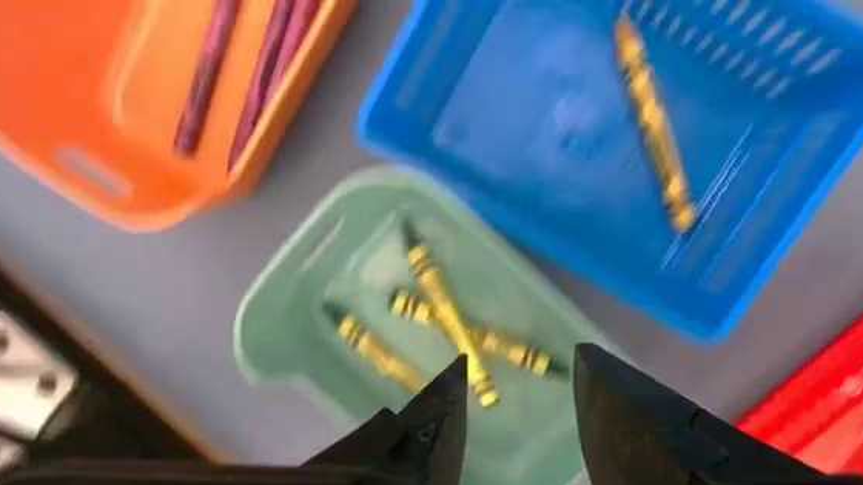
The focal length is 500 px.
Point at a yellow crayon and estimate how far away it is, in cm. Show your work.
Pixel: (424, 268)
Edges: (402, 225), (493, 405)
Apparent span = √((493 - 402)² + (405 - 225)²) = 202 px
Physical span ≈ 9.8 cm
Depth = focal length · physical span / apparent span = 500 · 9.8 / 202 = 24.3 cm
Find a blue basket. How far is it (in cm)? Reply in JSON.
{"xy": [496, 107], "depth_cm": 22.2}
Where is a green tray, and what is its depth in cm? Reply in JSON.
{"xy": [339, 264], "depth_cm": 22.9}
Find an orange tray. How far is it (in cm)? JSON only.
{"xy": [79, 63], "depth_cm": 21.5}
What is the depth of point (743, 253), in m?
0.18
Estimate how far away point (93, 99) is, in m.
0.23
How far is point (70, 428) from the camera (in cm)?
23.7
